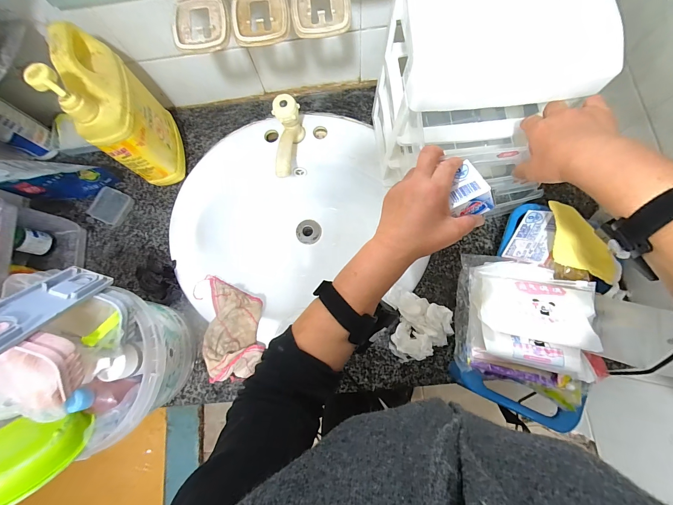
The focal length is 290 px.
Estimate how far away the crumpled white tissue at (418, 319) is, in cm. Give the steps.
Endpoints: (403, 288), (403, 362)
True span ≈ 12.2 cm
Span in pixels = 362 − 288 = 74 px
Depth = focal length × true span ÷ span in pixels = 290 × 12.2 ÷ 74 = 47.8 cm
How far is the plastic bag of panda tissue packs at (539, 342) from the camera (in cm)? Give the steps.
Endpoints: (463, 255), (573, 409)
True span ≈ 26.0 cm
Span in pixels = √((573 − 463)² + (409 − 255)²) = 189 px
Depth = focal length × true span ÷ span in pixels = 290 × 26.0 ÷ 189 = 39.9 cm
